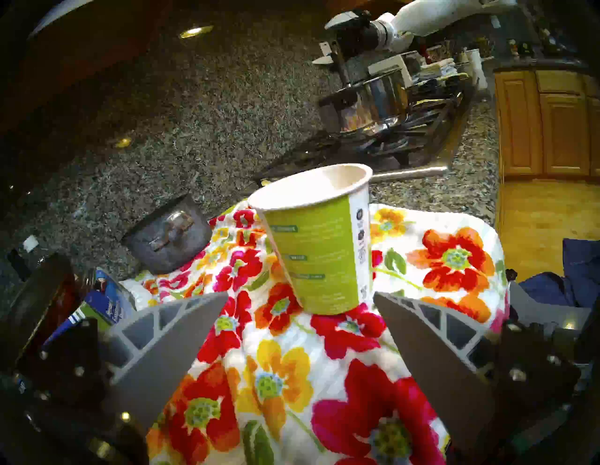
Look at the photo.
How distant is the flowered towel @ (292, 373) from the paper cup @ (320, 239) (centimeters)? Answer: Approx. 9.5 cm
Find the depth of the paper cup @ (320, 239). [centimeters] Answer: Approx. 13.4 cm
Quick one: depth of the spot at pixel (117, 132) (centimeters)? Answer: Approx. 46.1 cm
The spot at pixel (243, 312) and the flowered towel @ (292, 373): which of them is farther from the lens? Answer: The spot at pixel (243, 312)
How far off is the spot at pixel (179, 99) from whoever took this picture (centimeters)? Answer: Approx. 54.9 cm
